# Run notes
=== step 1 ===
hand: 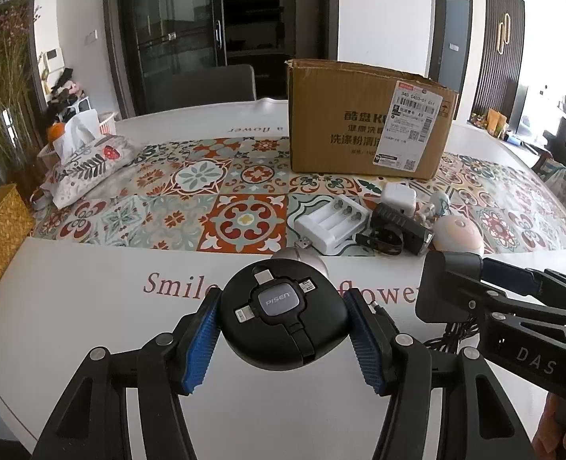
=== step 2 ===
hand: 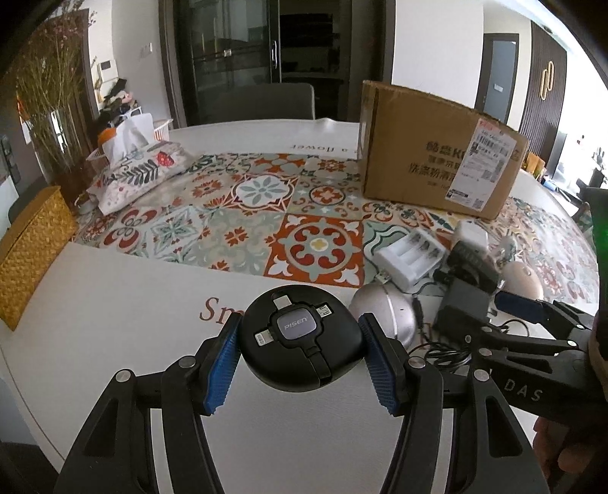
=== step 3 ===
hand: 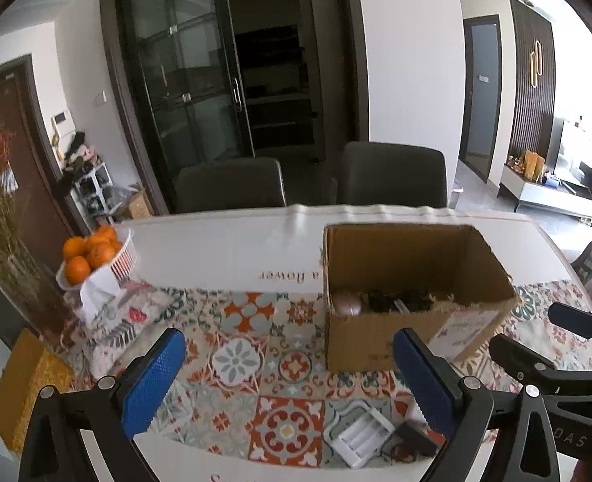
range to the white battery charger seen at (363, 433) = 23.9 centimeters
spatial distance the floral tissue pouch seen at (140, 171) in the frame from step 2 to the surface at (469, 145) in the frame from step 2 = 48.8 centimeters
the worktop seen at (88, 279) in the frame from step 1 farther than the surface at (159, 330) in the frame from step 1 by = 3.4 centimeters
